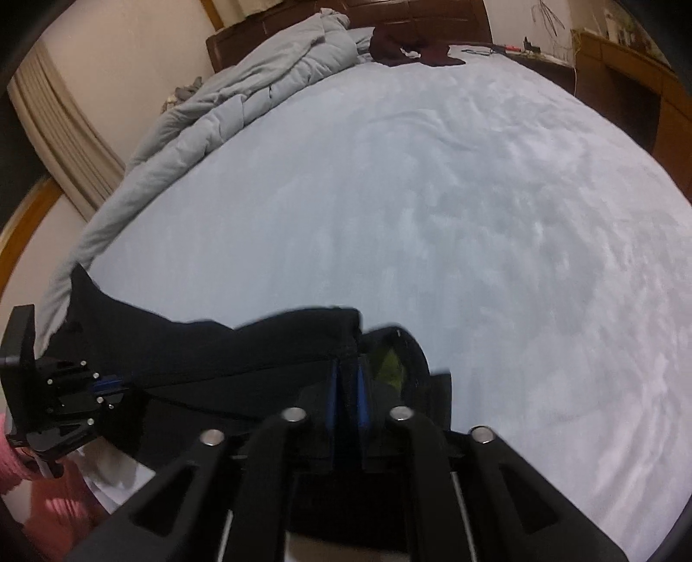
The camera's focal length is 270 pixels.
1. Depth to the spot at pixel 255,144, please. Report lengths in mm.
566 millimetres
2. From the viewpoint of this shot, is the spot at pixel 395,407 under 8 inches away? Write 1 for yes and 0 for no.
1
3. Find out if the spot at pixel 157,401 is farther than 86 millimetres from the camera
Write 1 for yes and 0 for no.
1
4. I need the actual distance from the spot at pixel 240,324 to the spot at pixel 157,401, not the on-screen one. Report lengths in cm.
11.9 centimetres
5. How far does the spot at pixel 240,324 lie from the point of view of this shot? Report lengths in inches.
9.6 inches
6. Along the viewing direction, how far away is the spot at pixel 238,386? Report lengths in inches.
6.6 inches
